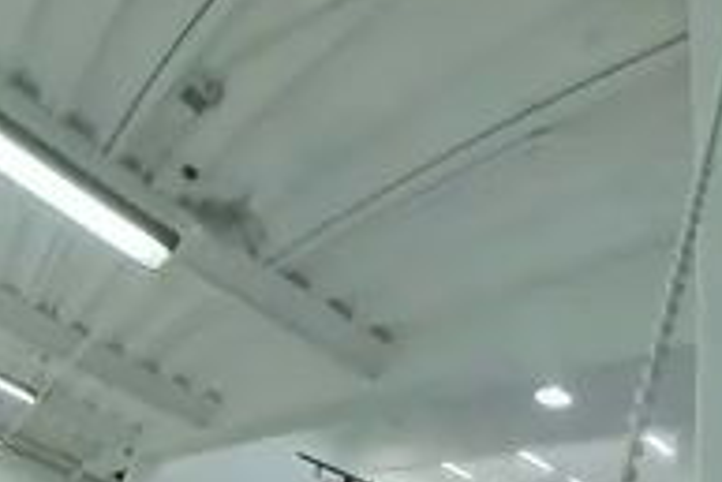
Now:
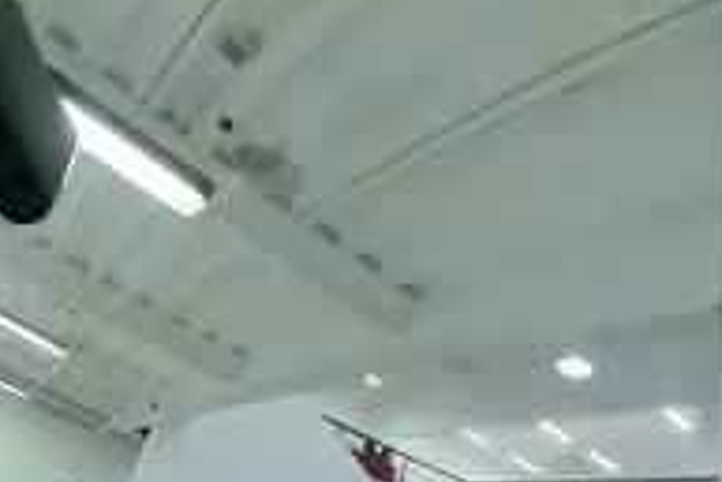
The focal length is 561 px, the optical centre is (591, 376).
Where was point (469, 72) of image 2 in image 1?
[433, 119]
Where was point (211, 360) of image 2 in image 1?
[183, 405]
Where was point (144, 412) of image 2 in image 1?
[117, 457]
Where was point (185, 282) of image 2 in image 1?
[154, 328]
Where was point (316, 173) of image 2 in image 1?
[281, 222]
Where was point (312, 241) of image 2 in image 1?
[281, 286]
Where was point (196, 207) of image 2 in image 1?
[160, 258]
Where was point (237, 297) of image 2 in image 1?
[208, 342]
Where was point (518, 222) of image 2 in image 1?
[488, 265]
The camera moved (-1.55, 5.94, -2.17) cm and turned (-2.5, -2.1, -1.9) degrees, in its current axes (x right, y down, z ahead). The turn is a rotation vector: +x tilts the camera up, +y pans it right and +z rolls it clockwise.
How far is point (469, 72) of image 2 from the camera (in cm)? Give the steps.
Match in image 1: (433, 119)
Lens distortion: too large to triangulate
Estimated depth ≈ 133.5 cm
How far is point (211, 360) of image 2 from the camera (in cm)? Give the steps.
Match in image 1: (183, 405)
Lens distortion: too large to triangulate
Estimated depth ≈ 304.4 cm
